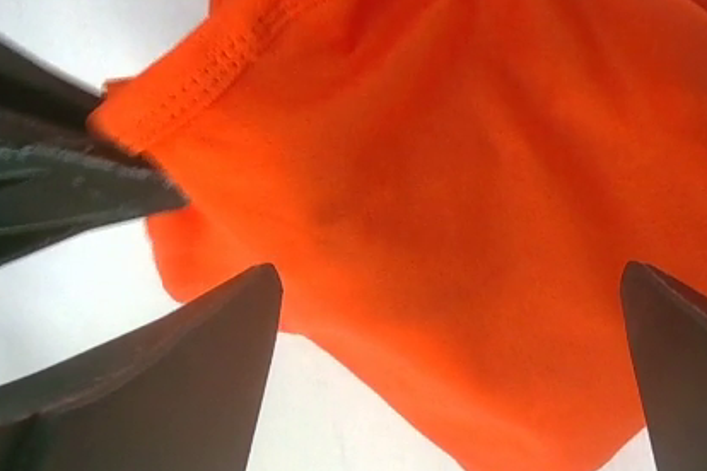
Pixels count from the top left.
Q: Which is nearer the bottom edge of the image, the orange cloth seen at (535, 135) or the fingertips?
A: the fingertips
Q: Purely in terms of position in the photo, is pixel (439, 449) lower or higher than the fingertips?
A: lower
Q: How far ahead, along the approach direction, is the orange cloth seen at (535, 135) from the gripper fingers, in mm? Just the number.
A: 56
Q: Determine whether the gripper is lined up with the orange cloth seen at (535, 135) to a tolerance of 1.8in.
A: yes
